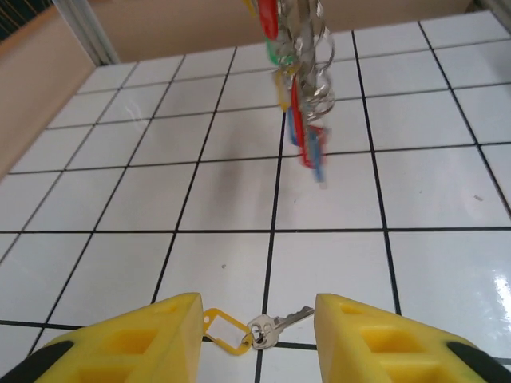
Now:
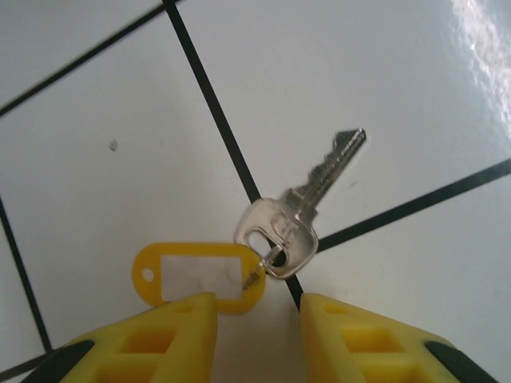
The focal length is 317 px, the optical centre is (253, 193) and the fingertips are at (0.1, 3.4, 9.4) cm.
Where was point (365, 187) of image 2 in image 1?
[304, 331]
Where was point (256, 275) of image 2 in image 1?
[247, 343]
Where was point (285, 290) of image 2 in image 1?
[255, 356]
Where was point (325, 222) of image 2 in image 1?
[284, 336]
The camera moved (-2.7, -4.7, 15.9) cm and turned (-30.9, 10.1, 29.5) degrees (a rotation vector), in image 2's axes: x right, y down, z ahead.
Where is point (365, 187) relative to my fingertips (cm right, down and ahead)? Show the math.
Same point in image 1: (304, 331)
Lens distortion: small
Corrected for the turn = (304, 331) rotated by (30.9, -10.1, -29.5) degrees = (262, 132)
Parallax in x = 262 - 365 = -103 px
Pixels from centre = 262 - 253 = 9 px
Depth = (focal length · move right - pixels from centre · move ahead) / parallax = (317 · (-2.7) - 9 · 15.9) / (-103) = (-855.9 - 143.1) / (-103) = -999 / (-103) = 9.7 cm
Right of the camera = (x - centre x) · depth / focal length = (365 - 253) · 9.7 / 317 = 3.4 cm
Down from the camera = (y - centre y) · depth / focal length = (187 - 193) · 9.7 / 317 = -0.2 cm
From the fingertips = (right, down, depth) - fingertips = (3.4, -0.2, 9.7) - (0.1, 3.4, 9.4) = (3.3, -3.6, 0.3) cm
Between the fingers? no
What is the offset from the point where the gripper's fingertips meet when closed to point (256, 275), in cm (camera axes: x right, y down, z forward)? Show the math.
Same point in image 1: (247, 343)
Lens distortion: small
Corrected for the turn = (247, 343) rotated by (30.9, -10.1, -29.5) degrees = (222, 168)
Parallax in y = 168 - 275 = -107 px
Pixels from centre = 168 - 193 = -25 px
Depth = (focal length · move down - pixels from centre · move ahead) / parallax = (317 · (-4.7) - (-25) · 15.9) / (-107) = (-1489.9 - (-397.5)) / (-107) = -1092.4 / (-107) = 10.2 cm
Right of the camera = (x - centre x) · depth / focal length = (256 - 253) · 10.2 / 317 = 0.1 cm
Down from the camera = (y - centre y) · depth / focal length = (275 - 193) · 10.2 / 317 = 2.6 cm
From the fingertips = (right, down, depth) - fingertips = (0.1, 2.6, 10.2) - (0.1, 3.4, 9.4) = (0.0, -0.8, 0.8) cm
Between the fingers? maybe
